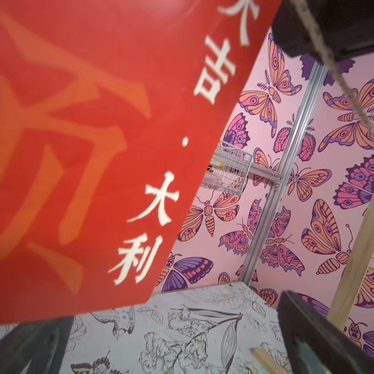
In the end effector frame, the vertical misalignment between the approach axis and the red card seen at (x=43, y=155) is 0.069 meters up.
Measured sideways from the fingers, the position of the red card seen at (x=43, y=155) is 0.035 meters to the left.
